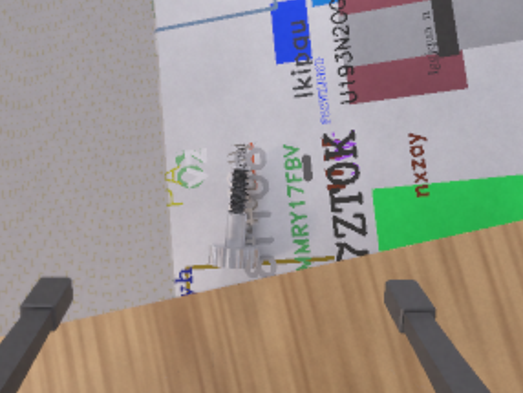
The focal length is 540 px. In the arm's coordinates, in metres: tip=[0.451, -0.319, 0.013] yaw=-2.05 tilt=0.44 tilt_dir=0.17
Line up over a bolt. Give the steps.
Bolt: pixel (234, 233)
Spot straight below the gripper: (274, 266)
Gap right in the picture ≈ -0.012 m
Gap up in the picture ≈ 0.013 m
Picture right, in the arm's axes = (cos(yaw), sin(yaw)) = (cos(-2.05), sin(-2.05)) = (-0.461, -0.887)
Picture up, in the arm's axes = (-sin(yaw), cos(yaw)) = (0.887, -0.461)
Move = gap right × picture right + gap up × picture up = -0.012 × (-0.461, -0.887) + 0.013 × (0.887, -0.461) = (0.017, 0.005) m
Target = tip + move = (0.451, -0.319) + (0.017, 0.005) = (0.468, -0.314) m
Length of the move = √(0.017² + 0.005²) = 0.018 m
Lined up to begin with (within 0.02 m)? 0.018 < 0.02, so yes
